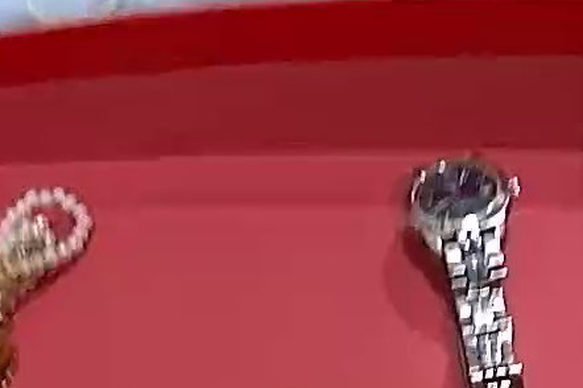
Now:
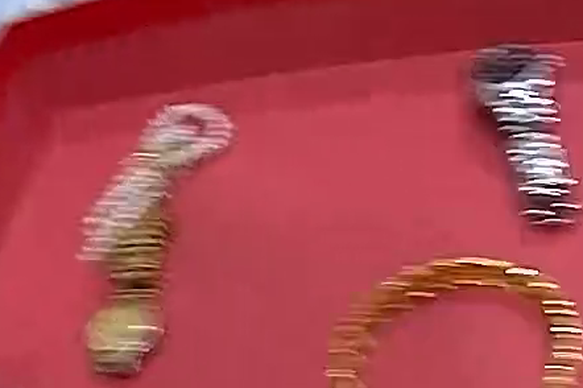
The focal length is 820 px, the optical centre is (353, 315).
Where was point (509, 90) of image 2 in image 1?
[459, 227]
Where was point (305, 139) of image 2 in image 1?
[189, 253]
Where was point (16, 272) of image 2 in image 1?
out of view
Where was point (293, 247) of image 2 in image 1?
out of view
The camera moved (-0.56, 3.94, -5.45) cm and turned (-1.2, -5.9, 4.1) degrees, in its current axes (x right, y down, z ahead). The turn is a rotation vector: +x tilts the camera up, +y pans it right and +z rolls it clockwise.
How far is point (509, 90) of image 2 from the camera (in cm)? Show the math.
In image 1: (459, 227)
Lens distortion: too large to triangulate
Depth ≈ 22.3 cm
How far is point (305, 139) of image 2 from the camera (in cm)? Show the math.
In image 1: (189, 253)
Lens distortion: small
With the camera's turn undone = (189, 253) rotated by (1.2, 5.9, -4.1) degrees = (271, 246)
Shift in y = 246 - 139 = 107 px
Pixels from centre = 246 - 315 = -69 px
Depth = (focal length × move down - pixels from centre × move ahead) / shift = (820 × 3.94 - (-69) × (-5.45)) / 107 = (3230.8 - 376.05) / 107 = 2854.75 / 107 = 26.7 cm
